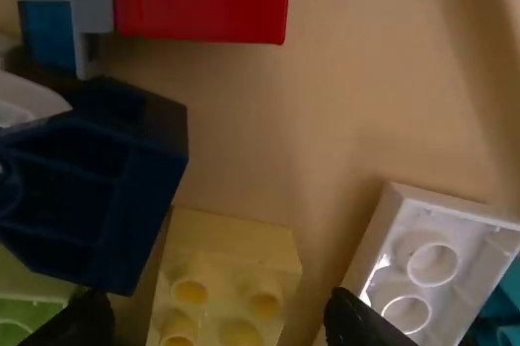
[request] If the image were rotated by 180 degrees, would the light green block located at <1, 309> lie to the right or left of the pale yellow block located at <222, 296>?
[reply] right
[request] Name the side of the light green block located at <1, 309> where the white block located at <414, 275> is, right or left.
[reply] right
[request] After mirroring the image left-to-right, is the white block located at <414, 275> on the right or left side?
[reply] left
